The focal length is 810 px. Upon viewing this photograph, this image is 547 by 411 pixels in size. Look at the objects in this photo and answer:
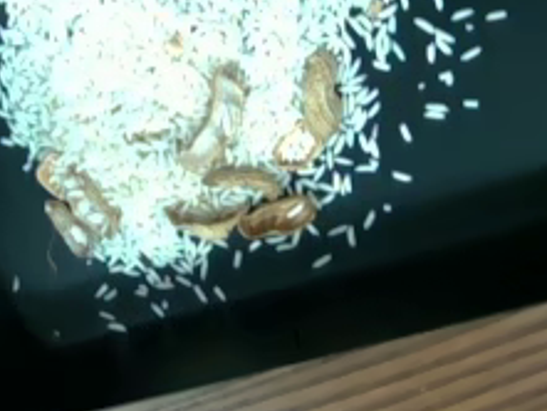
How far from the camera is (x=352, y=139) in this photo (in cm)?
26.0

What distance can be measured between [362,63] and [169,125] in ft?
0.207

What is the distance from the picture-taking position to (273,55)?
0.826 feet

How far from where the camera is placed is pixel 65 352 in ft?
0.936

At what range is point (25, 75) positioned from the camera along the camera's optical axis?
25.8 cm

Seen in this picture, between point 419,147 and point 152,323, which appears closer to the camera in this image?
point 419,147

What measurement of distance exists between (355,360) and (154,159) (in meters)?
0.099

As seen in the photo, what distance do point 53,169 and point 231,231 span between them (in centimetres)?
6.4

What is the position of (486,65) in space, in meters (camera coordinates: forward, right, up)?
(0.253, 0.063, 0.042)

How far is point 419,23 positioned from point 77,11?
106mm

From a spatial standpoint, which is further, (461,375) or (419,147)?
(461,375)

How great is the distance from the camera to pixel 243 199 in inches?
10.42

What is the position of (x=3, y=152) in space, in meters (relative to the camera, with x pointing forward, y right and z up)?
(0.267, -0.093, 0.018)

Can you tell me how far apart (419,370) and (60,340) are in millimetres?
128

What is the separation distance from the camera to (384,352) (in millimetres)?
284

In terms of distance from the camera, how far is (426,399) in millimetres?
288

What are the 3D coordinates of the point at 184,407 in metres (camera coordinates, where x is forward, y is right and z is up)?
(0.295, -0.033, -0.075)

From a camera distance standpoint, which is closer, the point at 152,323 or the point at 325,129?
the point at 325,129

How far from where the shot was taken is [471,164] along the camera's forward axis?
26.2 cm

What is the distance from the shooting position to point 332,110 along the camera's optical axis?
0.256 meters

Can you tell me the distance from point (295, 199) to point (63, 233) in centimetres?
8.1
